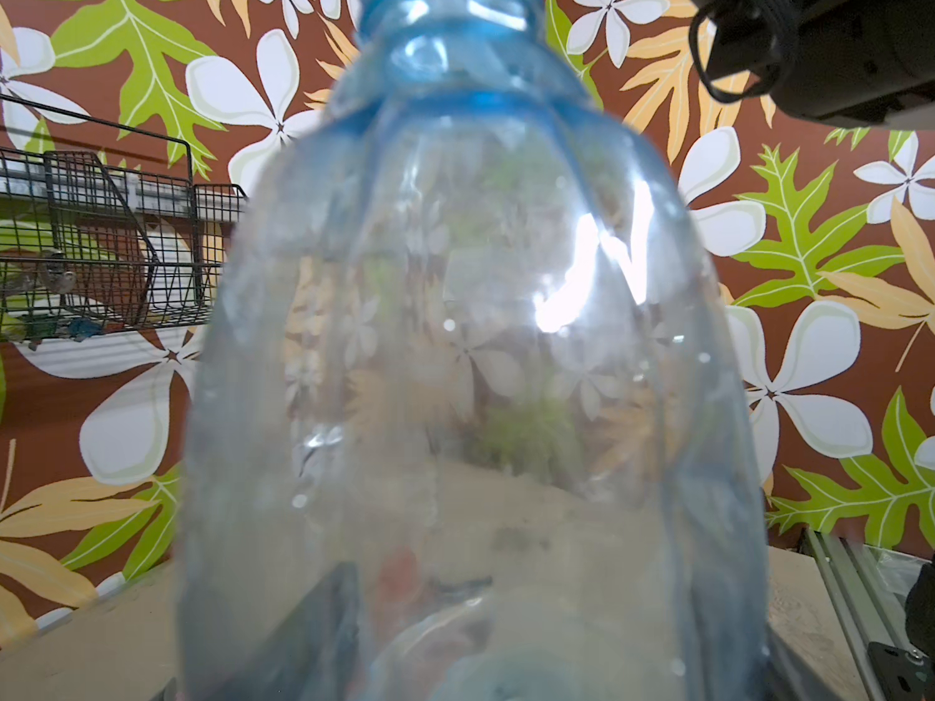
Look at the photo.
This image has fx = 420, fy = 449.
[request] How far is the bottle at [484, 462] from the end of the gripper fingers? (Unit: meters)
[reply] 0.03 meters
